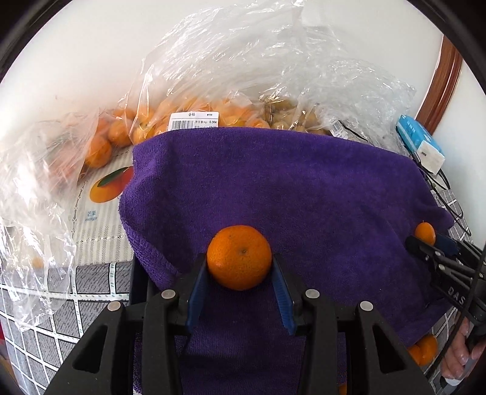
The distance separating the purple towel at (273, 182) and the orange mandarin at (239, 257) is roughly 9.2 cm.
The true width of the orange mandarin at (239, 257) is 3.9 cm.
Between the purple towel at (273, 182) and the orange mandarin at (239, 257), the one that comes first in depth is the orange mandarin.
